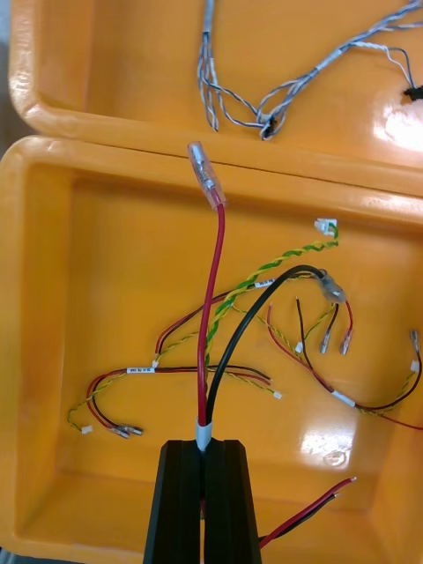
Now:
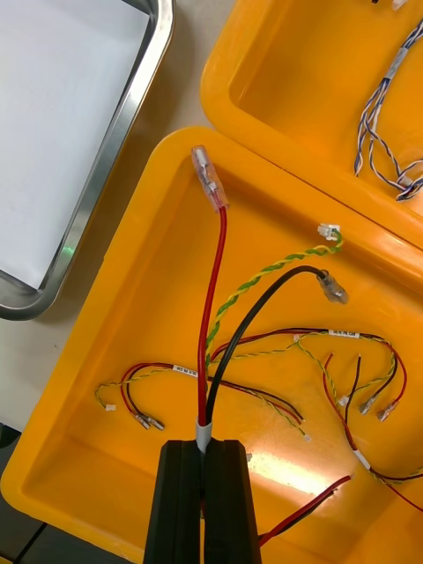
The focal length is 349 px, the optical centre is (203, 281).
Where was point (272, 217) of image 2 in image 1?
[158, 197]
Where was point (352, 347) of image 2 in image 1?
[286, 292]
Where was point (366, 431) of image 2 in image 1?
[335, 369]
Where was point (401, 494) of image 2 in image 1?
[397, 421]
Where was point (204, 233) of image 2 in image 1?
[103, 234]
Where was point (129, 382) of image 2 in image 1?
[92, 399]
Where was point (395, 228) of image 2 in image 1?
[242, 161]
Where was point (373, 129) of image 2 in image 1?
[214, 83]
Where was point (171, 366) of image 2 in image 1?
[125, 370]
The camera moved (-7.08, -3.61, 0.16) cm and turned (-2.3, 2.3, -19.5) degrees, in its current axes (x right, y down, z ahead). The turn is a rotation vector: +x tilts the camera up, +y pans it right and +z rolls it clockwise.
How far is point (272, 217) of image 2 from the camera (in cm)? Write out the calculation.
Same point in image 1: (158, 197)
Lens distortion: small
Without the rotation = (158, 197) rotated by (2.3, -2.3, 19.5) degrees = (177, 169)
Parallax in x = 177 - 272 = -95 px
Pixels from centre = 177 - 203 = -26 px
Depth = (focal length * move right - pixels from centre * move ahead) / parallax = (349 * (-7.08) - (-26) * 0.16) / (-95) = (-2470.92 - (-4.16)) / (-95) = -2466.76 / (-95) = 26.0 cm
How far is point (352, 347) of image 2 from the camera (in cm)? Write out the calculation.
Same point in image 1: (286, 292)
Lens distortion: small
Without the rotation = (286, 292) rotated by (2.3, -2.3, 19.5) degrees = (265, 303)
Parallax in x = 265 - 352 = -87 px
Pixels from centre = 265 - 203 = 62 px
Depth = (focal length * move right - pixels from centre * move ahead) / parallax = (349 * (-7.08) - 62 * 0.16) / (-87) = (-2470.92 - 9.92) / (-87) = -2480.84 / (-87) = 28.5 cm
